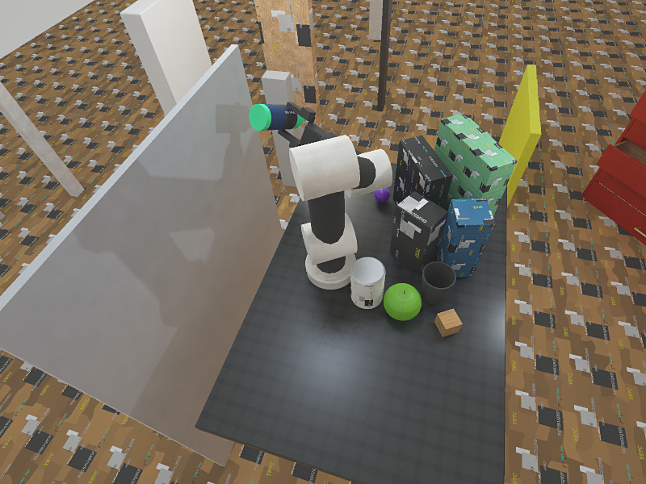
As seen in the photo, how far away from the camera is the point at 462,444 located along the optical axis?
684mm

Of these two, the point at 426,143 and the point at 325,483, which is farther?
the point at 325,483

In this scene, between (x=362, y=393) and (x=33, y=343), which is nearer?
(x=33, y=343)

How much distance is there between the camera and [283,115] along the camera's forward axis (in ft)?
3.16

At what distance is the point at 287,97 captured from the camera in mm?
1965

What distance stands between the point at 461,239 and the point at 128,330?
2.417ft

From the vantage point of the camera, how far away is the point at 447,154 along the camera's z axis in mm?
861

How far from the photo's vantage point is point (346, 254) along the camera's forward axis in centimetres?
83.2

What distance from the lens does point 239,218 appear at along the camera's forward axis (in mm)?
1223

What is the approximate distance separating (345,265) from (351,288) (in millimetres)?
78

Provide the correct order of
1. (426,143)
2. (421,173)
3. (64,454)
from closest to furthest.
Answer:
(421,173) < (426,143) < (64,454)

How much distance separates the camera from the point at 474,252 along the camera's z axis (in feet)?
2.70

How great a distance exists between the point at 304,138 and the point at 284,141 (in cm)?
130.0

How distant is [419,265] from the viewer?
88.9 cm

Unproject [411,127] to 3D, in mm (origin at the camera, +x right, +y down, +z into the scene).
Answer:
(657, -849, 2801)

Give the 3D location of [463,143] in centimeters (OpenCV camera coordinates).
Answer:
(29.6, -20.6, 79.1)

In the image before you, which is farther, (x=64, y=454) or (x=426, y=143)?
(x=64, y=454)

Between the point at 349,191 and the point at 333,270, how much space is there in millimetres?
191

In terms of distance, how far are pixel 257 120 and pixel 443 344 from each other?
685 mm

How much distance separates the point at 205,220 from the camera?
102.9 cm

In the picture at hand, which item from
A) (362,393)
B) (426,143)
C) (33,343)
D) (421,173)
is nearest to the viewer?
(33,343)

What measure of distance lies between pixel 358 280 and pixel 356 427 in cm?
28.0

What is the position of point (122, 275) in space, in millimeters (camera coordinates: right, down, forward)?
(-408, 68, 766)
